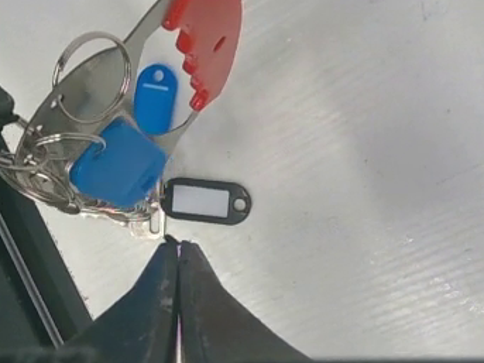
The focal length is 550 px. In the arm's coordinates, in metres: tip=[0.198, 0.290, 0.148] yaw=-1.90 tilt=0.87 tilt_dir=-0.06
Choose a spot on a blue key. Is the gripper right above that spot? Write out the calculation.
Blue key: at (117, 174)
Going straight down, the gripper lands at: (263, 209)
Error right in the picture ≈ -0.016 m
Error up in the picture ≈ 0.022 m
Picture right, in the arm's axes = (cos(yaw), sin(yaw)) = (cos(-1.90), sin(-1.90)) = (-0.323, -0.946)
Picture up, in the arm's axes = (-sin(yaw), cos(yaw)) = (0.946, -0.323)
Move = error right × picture right + error up × picture up = -0.016 × (-0.323, -0.946) + 0.022 × (0.946, -0.323) = (0.026, 0.008) m
Goal = tip + move = (0.198, 0.290) + (0.026, 0.008) = (0.224, 0.298) m
Distance to move = √(0.026² + 0.008²) = 0.027 m
Lined up (within 0.02 m)? 0.027 ≥ 0.02, so no
